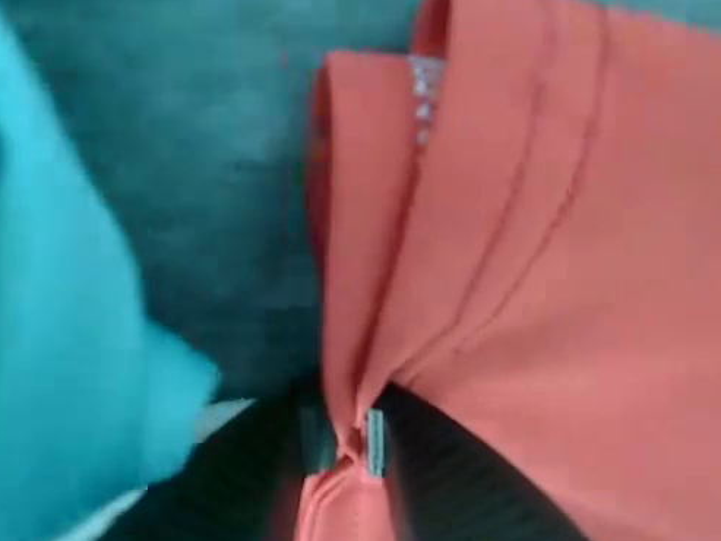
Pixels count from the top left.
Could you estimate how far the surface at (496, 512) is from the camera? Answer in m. 0.090
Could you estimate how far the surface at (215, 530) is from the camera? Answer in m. 0.089
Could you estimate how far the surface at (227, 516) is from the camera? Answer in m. 0.092
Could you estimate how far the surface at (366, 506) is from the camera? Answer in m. 0.136
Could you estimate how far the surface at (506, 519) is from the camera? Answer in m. 0.089
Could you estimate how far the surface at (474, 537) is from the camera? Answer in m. 0.086
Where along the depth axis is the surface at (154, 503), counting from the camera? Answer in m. 0.093
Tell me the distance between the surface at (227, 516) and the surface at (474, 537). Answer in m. 0.034
